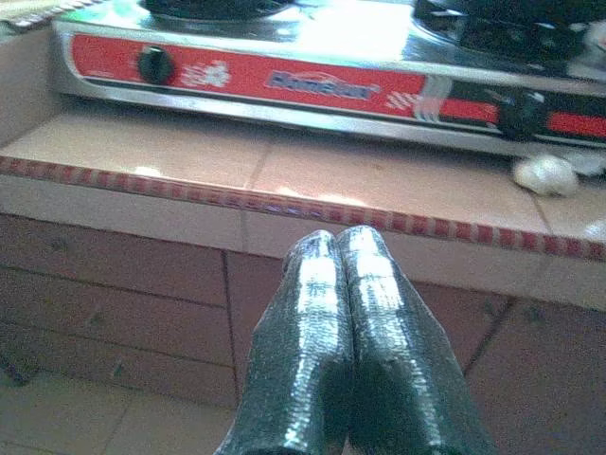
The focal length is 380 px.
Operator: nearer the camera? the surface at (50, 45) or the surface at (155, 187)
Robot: Looks like the surface at (155, 187).
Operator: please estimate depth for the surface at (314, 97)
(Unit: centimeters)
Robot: 39.7 cm from the camera.
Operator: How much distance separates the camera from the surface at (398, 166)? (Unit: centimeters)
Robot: Roughly 39.6 cm from the viewpoint.
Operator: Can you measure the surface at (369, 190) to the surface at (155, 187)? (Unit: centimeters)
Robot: Around 20.4 cm, point to point.
